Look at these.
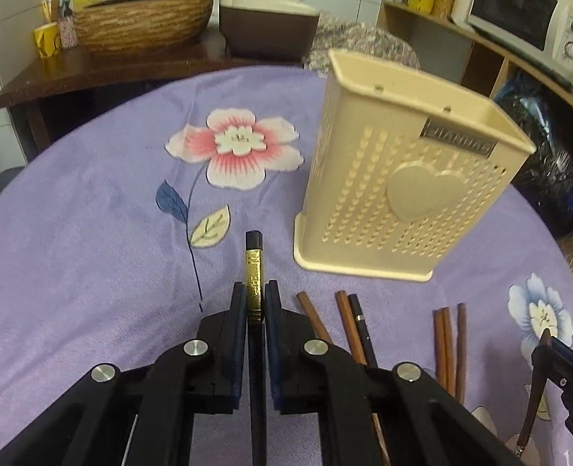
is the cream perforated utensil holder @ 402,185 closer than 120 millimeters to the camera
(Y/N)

N

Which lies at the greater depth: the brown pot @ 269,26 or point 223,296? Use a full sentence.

Between the brown pot @ 269,26 and point 223,296, the object deeper in the scene is the brown pot @ 269,26.

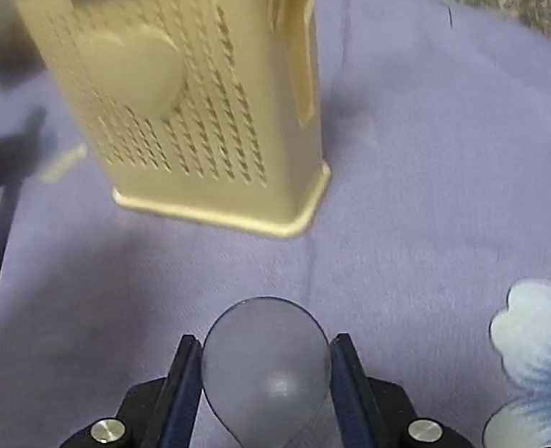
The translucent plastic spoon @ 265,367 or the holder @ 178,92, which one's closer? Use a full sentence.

Comparing the holder @ 178,92 and the translucent plastic spoon @ 265,367, the smaller distance from the camera belongs to the translucent plastic spoon.

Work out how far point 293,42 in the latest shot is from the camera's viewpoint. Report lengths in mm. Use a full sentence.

Relative to the camera, point 293,42 in the latest shot sits at a depth of 176 millimeters.

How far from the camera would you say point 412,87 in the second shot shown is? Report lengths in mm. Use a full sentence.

The camera's distance to point 412,87 in the second shot shown comes out to 316 millimeters.

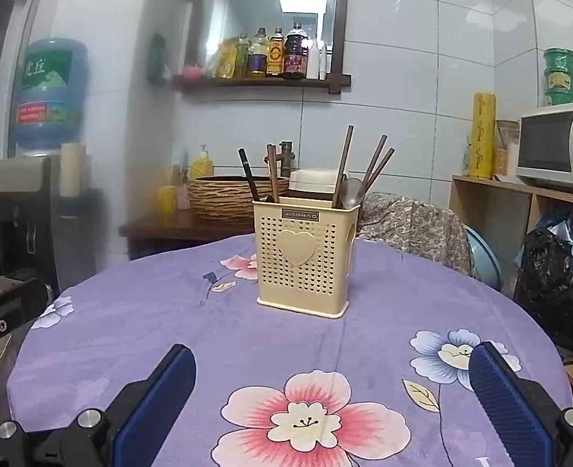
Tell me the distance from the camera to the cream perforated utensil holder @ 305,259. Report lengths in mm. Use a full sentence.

The camera's distance to the cream perforated utensil holder @ 305,259 comes out to 464 millimeters.

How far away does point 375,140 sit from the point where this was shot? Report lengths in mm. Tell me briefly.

From the lens, point 375,140 is about 1407 millimeters away.

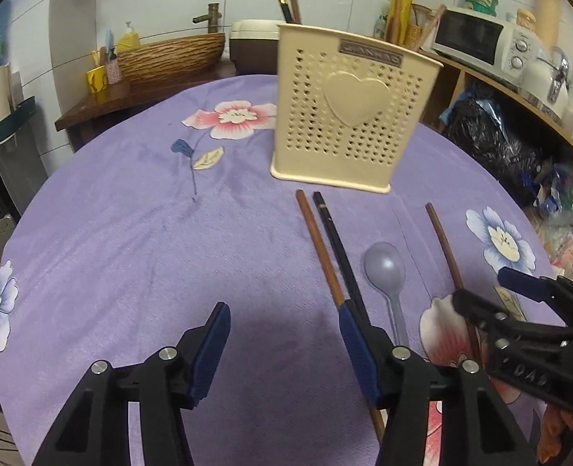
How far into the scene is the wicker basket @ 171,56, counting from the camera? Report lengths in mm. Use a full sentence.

Looking through the camera, the wicker basket @ 171,56 is about 516 millimeters away.

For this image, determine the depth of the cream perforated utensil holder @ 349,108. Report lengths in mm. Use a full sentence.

From where the picture was taken, the cream perforated utensil holder @ 349,108 is about 189 millimeters away.

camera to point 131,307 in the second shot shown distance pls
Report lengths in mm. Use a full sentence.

The camera sees point 131,307 in the second shot shown at a depth of 216 millimeters.

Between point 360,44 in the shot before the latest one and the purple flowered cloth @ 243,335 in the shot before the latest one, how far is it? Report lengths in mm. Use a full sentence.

A straight line from the purple flowered cloth @ 243,335 in the shot before the latest one to point 360,44 in the shot before the latest one would be 1372 millimeters long.

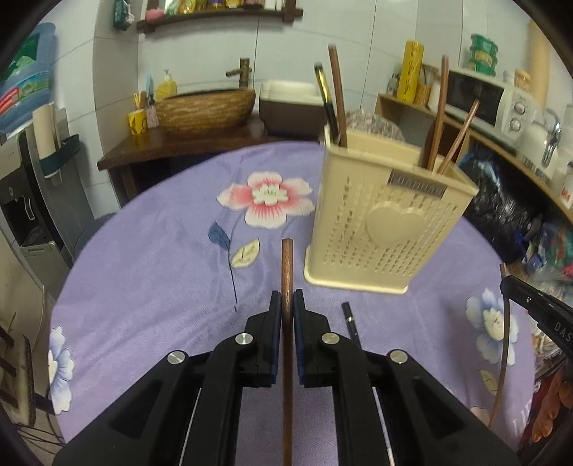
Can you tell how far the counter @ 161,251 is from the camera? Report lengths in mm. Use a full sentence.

From the viewpoint of this photo, the counter @ 161,251 is 253 millimeters away.

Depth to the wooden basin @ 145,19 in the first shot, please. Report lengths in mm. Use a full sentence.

The camera sees the wooden basin @ 145,19 in the first shot at a depth of 462 millimeters.

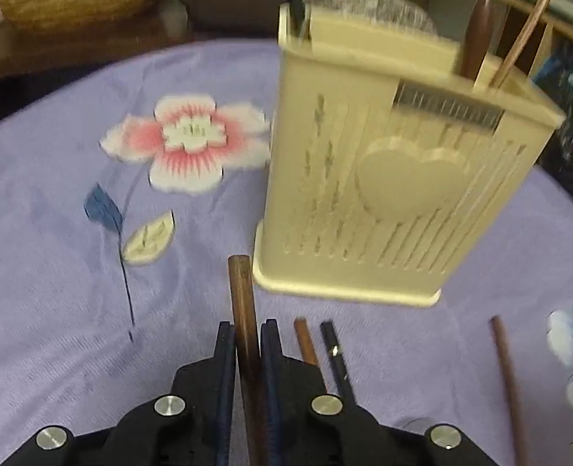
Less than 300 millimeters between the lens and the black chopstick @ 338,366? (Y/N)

Y

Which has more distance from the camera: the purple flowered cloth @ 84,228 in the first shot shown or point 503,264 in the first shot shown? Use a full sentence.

Out of point 503,264 in the first shot shown and the purple flowered cloth @ 84,228 in the first shot shown, the one further from the camera is point 503,264 in the first shot shown.

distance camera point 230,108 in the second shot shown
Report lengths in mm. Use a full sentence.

Relative to the camera, point 230,108 in the second shot shown sits at a depth of 187 millimeters.

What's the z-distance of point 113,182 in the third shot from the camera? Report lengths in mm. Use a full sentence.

Point 113,182 in the third shot appears at a camera distance of 1124 millimeters.

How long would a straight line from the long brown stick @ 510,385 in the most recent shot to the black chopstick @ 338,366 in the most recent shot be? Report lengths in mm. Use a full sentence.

The distance separating the long brown stick @ 510,385 in the most recent shot and the black chopstick @ 338,366 in the most recent shot is roughly 127 millimeters.

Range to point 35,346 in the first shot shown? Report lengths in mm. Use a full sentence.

The distance between the lens and point 35,346 in the first shot shown is 149 millimeters.

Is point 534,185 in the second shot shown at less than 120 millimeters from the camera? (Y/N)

N

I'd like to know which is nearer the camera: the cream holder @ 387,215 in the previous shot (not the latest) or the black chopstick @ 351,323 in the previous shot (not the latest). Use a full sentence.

For the cream holder @ 387,215 in the previous shot (not the latest) versus the black chopstick @ 351,323 in the previous shot (not the latest), closer to the camera is the cream holder.

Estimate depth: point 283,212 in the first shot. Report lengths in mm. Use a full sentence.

Seen from the camera, point 283,212 in the first shot lies at a depth of 278 millimeters.

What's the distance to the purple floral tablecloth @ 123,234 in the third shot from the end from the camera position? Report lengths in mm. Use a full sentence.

From the lens, the purple floral tablecloth @ 123,234 in the third shot from the end is about 182 millimeters away.

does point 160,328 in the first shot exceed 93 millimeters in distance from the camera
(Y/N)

Y

